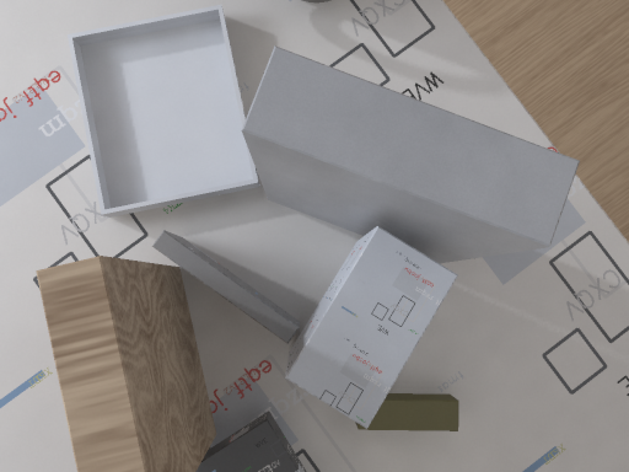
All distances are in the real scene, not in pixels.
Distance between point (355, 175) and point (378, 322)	4.1 in
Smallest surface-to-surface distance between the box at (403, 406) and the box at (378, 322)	0.2 in
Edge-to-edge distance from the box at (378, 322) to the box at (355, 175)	0.2 in
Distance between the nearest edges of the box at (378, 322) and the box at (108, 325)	2.4 in
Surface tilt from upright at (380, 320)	90 deg
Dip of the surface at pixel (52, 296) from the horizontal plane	0 deg
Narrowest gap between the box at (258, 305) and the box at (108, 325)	0.2 in
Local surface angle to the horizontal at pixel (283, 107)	0 deg
